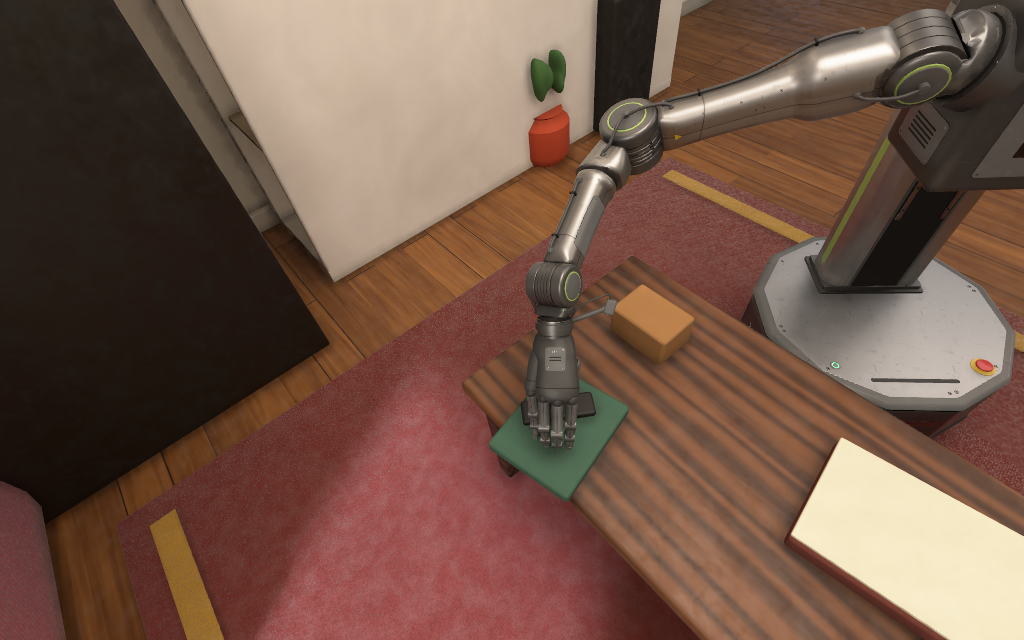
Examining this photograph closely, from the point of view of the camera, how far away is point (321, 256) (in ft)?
5.975

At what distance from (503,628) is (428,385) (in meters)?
0.707

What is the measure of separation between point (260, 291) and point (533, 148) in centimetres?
132.5

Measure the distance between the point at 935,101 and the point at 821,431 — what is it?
0.571 meters

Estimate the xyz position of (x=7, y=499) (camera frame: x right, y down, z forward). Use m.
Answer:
(-1.260, 0.448, 1.229)

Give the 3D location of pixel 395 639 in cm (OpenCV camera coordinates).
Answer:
(-26.8, 73.4, 113.1)

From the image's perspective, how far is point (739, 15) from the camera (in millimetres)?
3158

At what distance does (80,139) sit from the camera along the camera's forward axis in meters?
0.985

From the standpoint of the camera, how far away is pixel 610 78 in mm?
2179

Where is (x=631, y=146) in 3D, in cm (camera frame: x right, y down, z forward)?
(21.0, -30.5, 86.6)

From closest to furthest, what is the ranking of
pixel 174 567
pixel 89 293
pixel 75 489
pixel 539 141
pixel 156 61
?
pixel 89 293, pixel 174 567, pixel 75 489, pixel 156 61, pixel 539 141

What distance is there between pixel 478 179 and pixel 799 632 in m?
1.848

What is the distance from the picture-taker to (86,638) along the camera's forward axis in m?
1.207

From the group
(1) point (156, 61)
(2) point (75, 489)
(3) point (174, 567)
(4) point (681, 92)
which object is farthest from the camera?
(4) point (681, 92)

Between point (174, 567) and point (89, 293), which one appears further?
point (174, 567)

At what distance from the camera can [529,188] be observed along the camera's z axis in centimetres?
219.9

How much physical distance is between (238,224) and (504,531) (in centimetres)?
105.2

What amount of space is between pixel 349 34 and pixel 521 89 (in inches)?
29.78

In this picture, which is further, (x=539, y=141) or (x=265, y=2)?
(x=539, y=141)

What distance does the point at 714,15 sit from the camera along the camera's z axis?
3.194 meters

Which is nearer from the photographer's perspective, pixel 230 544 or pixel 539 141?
pixel 230 544

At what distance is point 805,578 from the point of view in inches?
29.79

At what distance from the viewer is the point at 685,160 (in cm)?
222.3
